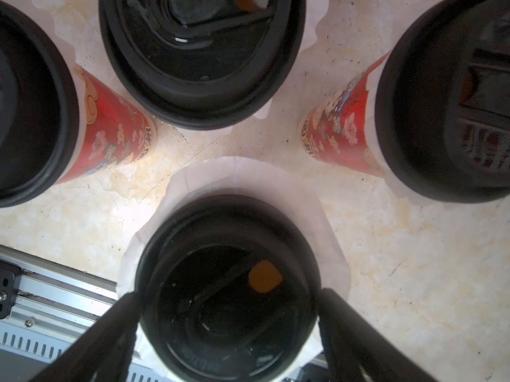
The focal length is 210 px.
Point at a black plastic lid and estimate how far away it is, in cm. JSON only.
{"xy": [227, 329], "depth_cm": 9.5}
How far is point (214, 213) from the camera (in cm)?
9.4
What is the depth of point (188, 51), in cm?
8.5
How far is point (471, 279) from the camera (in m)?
0.298
